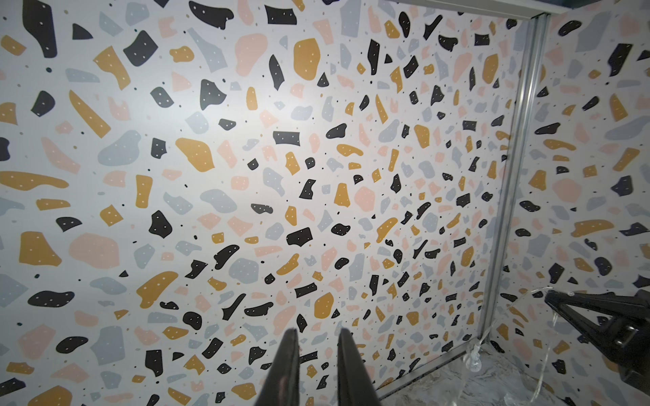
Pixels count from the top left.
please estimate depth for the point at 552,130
I'd say 24.0 in.
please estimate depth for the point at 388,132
I'd say 20.5 in.
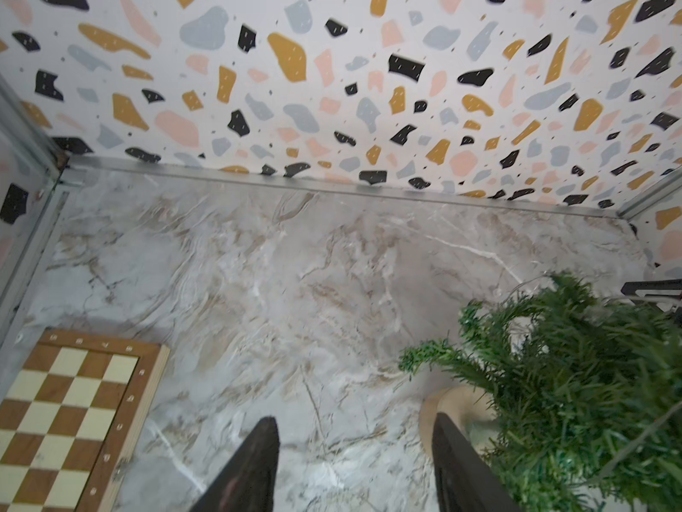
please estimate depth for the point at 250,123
I'd say 18.0 in.
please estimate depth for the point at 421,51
I'd say 15.1 in.
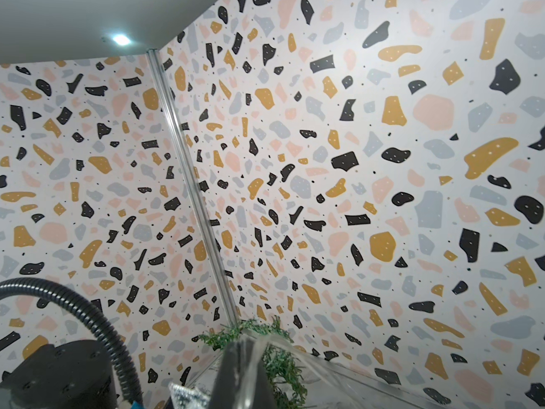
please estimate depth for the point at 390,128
I'd say 21.7 in.
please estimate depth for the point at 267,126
I'd say 27.9 in.
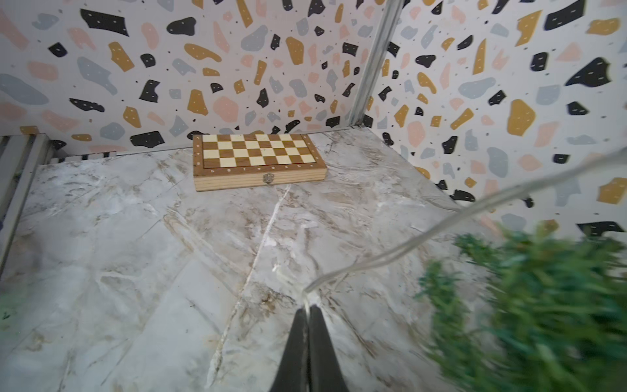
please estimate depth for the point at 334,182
I'd say 18.1 in.
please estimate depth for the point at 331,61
I'd say 22.7 in.
